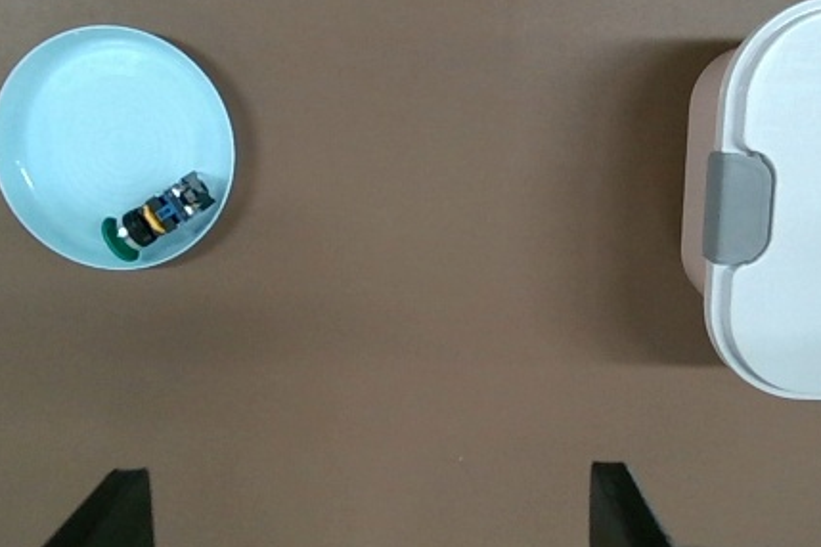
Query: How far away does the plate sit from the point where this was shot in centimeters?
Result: 57.0 centimeters or so.
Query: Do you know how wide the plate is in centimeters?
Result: 18.6 centimeters, roughly.
